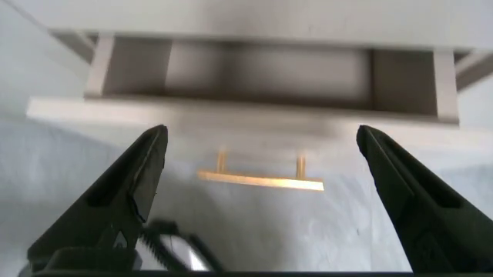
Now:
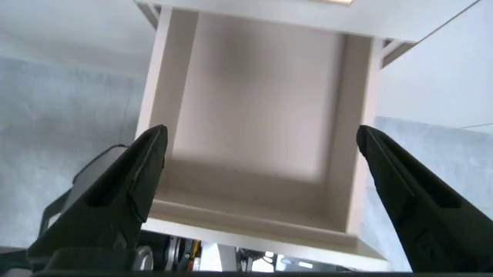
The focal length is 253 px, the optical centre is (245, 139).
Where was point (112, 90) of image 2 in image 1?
[89, 148]
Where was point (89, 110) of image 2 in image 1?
[63, 173]
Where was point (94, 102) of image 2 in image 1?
[69, 164]
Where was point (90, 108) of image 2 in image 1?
[64, 171]
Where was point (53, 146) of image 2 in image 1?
[19, 219]
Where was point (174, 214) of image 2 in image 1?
out of view
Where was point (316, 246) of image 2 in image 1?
out of view
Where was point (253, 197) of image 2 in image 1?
out of view
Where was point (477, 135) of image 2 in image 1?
out of view
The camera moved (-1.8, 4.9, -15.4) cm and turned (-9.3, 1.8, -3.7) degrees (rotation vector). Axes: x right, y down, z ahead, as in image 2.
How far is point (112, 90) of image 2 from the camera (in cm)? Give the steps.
Same point in image 1: (89, 148)
Lens distortion: small
Corrected for the turn = (89, 148) rotated by (9.3, -1.8, 3.7) degrees = (77, 96)
Shift in x = 77 − 112 = -35 px
Pixels from centre = 77 − 245 = -168 px
Depth = (focal length × move right − pixels from centre × move ahead) / shift = (253 × (-1.8) − (-168) × (-15.4)) / (-35) = (-455.4 − 2587.2) / (-35) = -3042.6 / (-35) = 86.9 cm
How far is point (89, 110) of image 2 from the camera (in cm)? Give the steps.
Same point in image 1: (63, 173)
Lens distortion: small
Corrected for the turn = (63, 173) rotated by (9.3, -1.8, 3.7) degrees = (51, 120)
Shift in x = 51 − 89 = -38 px
Pixels from centre = 51 − 245 = -194 px
Depth = (focal length × move right − pixels from centre × move ahead) / shift = (253 × (-1.8) − (-194) × (-15.4)) / (-38) = (-455.4 − 2987.6) / (-38) = -3443 / (-38) = 90.6 cm
